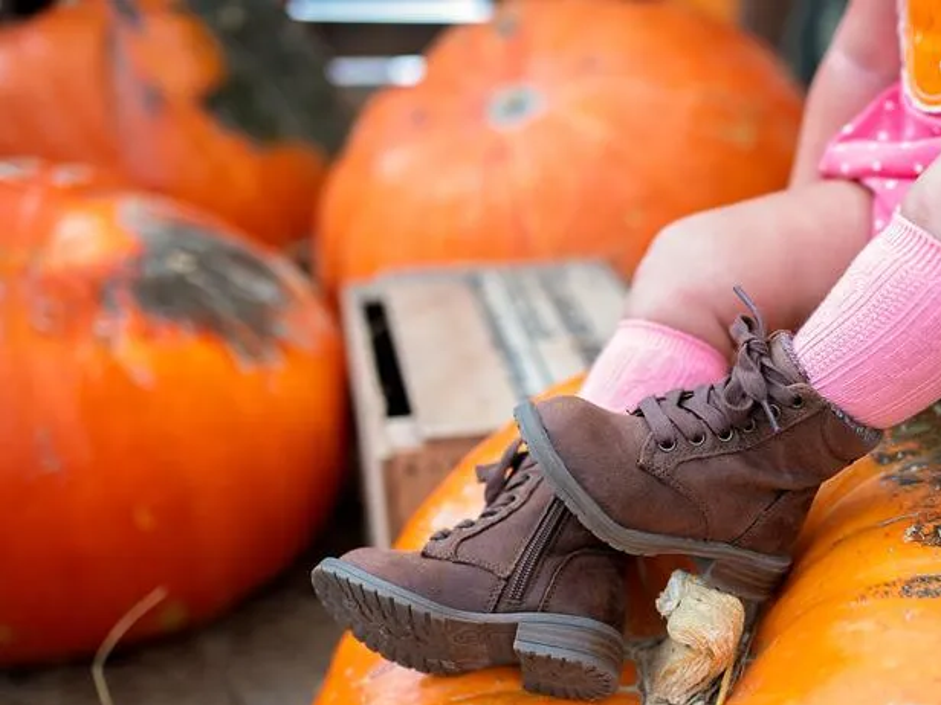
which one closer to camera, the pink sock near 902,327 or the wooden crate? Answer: the pink sock
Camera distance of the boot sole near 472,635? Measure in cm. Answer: 88 centimeters
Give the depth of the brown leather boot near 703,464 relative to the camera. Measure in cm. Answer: 86 centimeters
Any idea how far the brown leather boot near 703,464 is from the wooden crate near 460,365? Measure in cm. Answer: 48 centimeters
